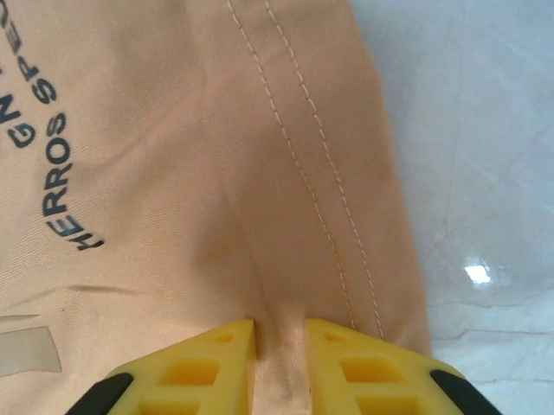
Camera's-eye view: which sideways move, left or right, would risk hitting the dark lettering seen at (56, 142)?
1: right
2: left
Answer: 2: left
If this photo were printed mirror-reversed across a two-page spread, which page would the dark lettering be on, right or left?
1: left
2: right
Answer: 2: right
